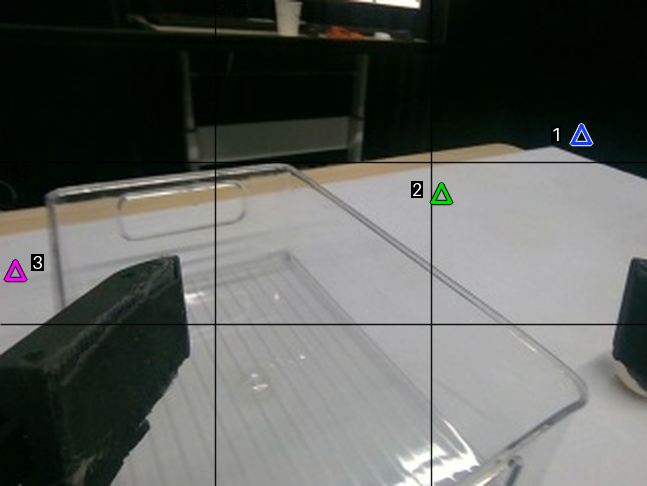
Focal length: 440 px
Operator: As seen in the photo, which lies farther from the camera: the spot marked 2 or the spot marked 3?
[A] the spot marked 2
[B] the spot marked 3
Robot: [A]
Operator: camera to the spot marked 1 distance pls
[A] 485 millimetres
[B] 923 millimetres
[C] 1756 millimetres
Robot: [B]
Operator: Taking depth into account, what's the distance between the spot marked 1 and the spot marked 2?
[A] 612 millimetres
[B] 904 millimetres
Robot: [A]
